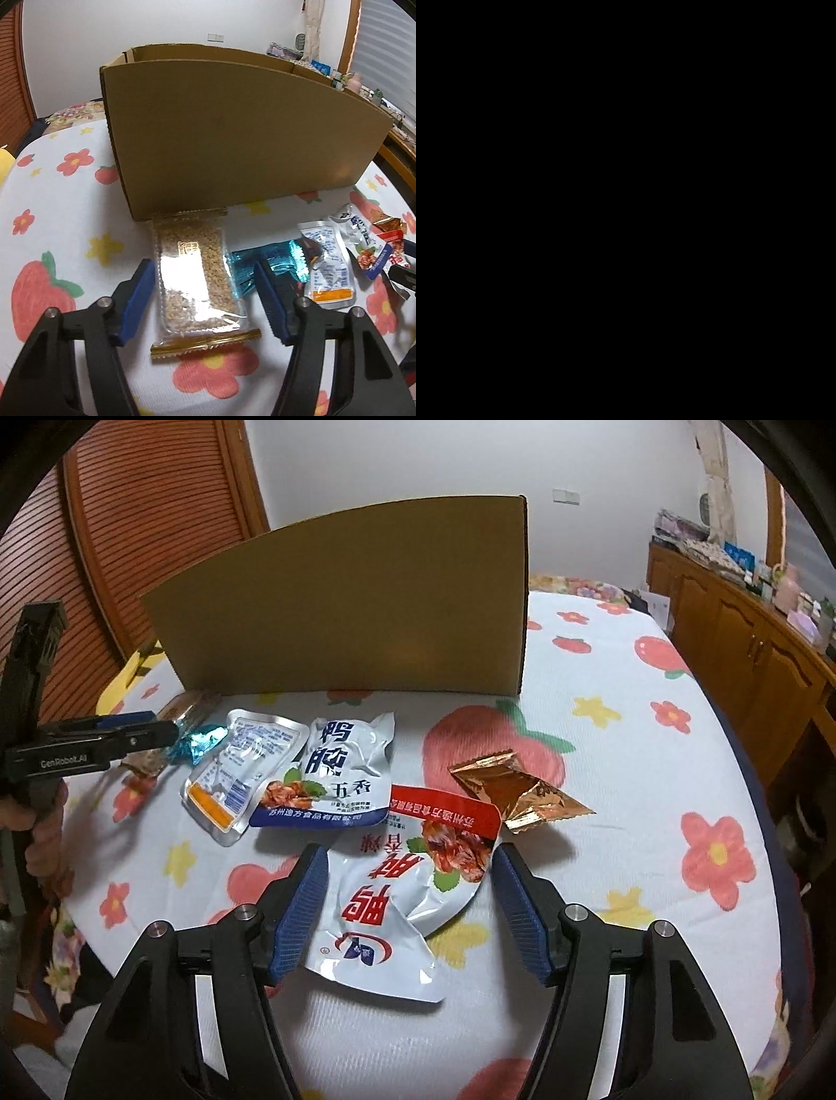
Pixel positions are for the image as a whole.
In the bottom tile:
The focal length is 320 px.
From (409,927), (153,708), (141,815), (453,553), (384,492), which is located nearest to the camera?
(409,927)

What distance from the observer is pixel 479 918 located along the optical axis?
110 millimetres

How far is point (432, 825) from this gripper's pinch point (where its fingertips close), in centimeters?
1.6

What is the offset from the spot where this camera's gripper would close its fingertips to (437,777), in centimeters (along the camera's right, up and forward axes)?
(1.3, 3.1, 3.0)

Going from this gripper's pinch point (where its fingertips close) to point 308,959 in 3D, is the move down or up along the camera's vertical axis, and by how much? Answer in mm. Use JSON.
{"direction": "down", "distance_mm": 30}

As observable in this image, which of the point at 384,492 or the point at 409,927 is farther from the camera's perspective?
the point at 384,492

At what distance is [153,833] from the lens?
15.7cm

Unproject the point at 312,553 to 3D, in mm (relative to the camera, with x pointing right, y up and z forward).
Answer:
(-53, 118, 143)

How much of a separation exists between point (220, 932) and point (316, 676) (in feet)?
0.619

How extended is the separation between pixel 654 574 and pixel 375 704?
224.7 centimetres

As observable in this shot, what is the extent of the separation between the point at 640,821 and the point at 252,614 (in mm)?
259

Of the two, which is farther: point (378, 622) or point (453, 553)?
point (378, 622)

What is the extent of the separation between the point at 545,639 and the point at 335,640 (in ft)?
0.579

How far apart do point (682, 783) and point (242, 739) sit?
0.259m

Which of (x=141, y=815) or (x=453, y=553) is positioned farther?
(x=141, y=815)

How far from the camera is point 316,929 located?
102 millimetres

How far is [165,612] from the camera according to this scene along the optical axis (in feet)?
0.609

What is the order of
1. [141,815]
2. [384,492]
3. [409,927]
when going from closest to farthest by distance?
1. [409,927]
2. [141,815]
3. [384,492]

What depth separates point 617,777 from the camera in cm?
14.2

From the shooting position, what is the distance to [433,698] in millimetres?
204

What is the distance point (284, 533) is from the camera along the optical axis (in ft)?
0.440

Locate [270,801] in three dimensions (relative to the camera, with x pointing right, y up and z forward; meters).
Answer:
(-0.068, -0.017, 0.146)

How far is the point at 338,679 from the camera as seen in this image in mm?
216

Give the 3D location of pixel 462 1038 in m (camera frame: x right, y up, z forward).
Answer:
(0.018, -0.092, 0.079)

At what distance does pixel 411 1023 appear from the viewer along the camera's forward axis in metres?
0.085

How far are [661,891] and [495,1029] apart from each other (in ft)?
0.292

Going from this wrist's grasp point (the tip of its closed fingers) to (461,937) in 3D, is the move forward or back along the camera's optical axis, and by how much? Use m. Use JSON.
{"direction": "back", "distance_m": 0.024}
